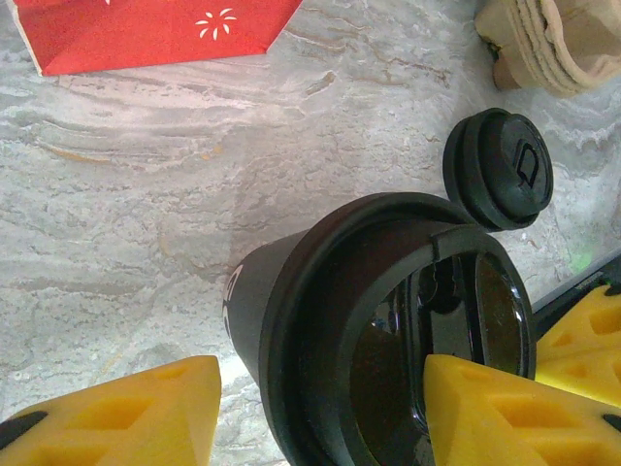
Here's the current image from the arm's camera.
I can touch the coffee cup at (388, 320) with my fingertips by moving 1.6 centimeters right, 1.5 centimeters up and 0.3 centimeters forward.
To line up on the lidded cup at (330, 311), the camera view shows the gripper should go up.
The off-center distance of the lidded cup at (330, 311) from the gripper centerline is 0.2 centimeters right.
